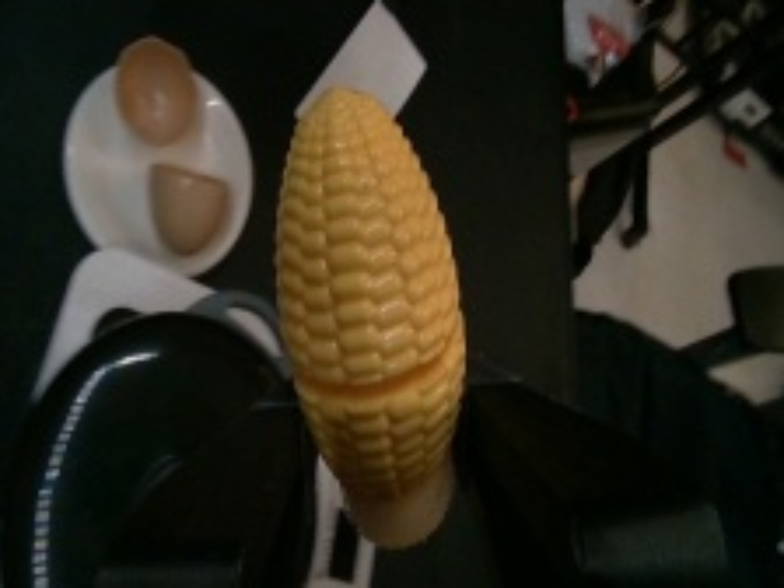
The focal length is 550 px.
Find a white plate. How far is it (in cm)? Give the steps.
Location: (103, 166)
Opposite edges: (66, 164), (251, 179)
Size in the image = sqrt((251 - 66)**2 + (179 - 164)**2) = 186 px
True size ~ 10.1 cm
Distance = focal length * true size / size in the image = 550 * 10.1 / 186 = 29.9 cm
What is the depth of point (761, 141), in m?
2.01
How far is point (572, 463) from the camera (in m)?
0.08
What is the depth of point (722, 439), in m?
0.58
